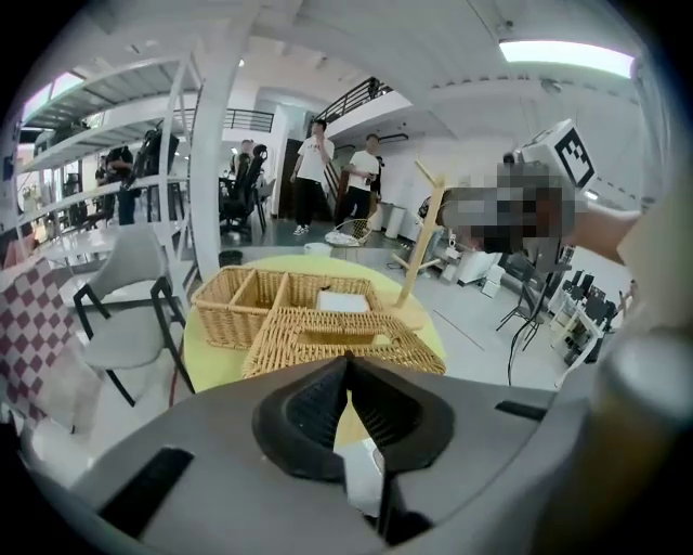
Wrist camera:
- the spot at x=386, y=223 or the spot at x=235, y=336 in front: The spot at x=235, y=336.
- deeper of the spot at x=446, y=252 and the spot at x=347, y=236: The spot at x=446, y=252.
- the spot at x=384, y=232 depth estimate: 412 cm.
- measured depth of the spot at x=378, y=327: 23 cm.
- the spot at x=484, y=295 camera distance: 255 cm.
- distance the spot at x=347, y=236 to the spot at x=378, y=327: 193 cm.
